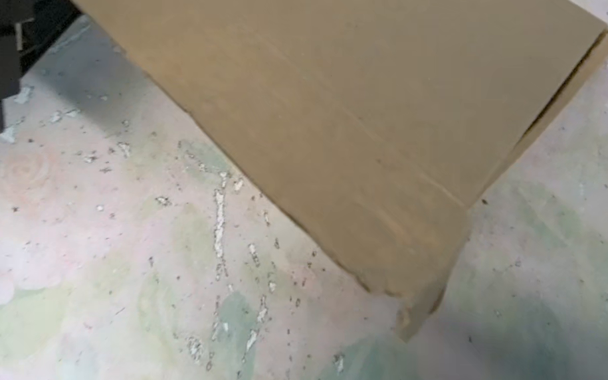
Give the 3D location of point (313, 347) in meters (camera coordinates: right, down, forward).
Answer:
(0.002, 0.068, 0.218)

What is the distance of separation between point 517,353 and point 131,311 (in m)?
0.18

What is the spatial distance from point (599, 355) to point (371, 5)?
6.70 inches

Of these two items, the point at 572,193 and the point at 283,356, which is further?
the point at 572,193

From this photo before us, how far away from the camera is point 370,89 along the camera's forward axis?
0.15 meters

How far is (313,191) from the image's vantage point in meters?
0.12

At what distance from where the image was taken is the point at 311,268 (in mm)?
227

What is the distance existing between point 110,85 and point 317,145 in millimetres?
176

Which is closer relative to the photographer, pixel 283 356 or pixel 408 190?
pixel 408 190

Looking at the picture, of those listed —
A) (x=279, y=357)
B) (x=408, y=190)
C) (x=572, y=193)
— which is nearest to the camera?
(x=408, y=190)

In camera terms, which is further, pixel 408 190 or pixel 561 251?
pixel 561 251

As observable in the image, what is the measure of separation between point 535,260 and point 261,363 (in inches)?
5.29

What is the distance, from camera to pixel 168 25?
13.8 cm

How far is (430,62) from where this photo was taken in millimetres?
171

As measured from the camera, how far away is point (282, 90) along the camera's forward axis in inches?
5.44

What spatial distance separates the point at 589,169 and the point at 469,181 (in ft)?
0.43

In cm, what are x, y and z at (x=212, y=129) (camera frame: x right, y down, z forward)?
(-2.6, -1.6, 12.3)

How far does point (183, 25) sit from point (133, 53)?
0.02 metres

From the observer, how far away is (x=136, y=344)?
21.7 cm

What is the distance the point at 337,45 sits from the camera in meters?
0.16

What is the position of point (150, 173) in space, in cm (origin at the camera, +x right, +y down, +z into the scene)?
(-8.6, -0.8, 23.9)

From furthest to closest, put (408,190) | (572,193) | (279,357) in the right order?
(572,193)
(279,357)
(408,190)

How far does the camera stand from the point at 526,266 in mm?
229
